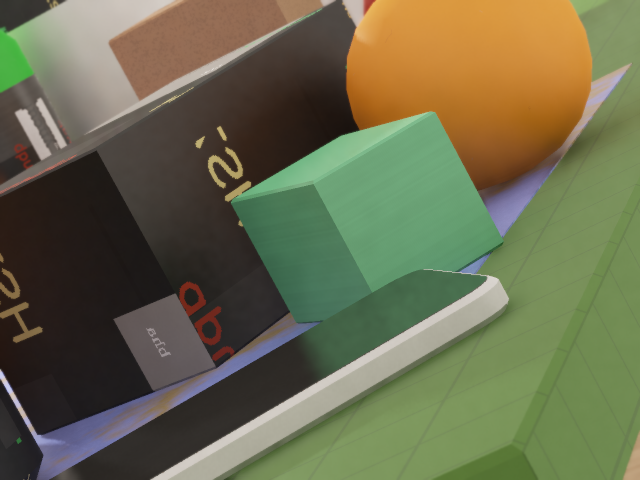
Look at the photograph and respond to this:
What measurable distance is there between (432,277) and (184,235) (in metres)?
0.119

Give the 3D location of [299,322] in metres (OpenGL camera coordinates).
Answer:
(-0.006, -0.023, -0.705)

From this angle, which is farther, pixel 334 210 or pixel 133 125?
pixel 133 125

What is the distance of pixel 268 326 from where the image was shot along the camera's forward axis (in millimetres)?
728

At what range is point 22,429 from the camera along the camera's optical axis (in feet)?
2.195

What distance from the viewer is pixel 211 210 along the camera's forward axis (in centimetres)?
72.5

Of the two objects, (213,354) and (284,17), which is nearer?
(213,354)

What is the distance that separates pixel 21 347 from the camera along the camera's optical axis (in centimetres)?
74.6

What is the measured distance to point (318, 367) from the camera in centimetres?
57.9

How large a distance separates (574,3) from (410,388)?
2.157 ft

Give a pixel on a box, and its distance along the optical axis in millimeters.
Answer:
[160,226], 708 millimeters

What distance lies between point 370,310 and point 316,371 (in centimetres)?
4.4

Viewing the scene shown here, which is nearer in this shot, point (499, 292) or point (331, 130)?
point (499, 292)

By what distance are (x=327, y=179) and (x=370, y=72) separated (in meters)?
0.102

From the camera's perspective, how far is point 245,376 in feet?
2.027

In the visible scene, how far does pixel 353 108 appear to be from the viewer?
2.476ft

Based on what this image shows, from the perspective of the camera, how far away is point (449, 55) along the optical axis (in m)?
0.725

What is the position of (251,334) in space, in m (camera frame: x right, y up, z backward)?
(-0.019, -0.027, -0.721)
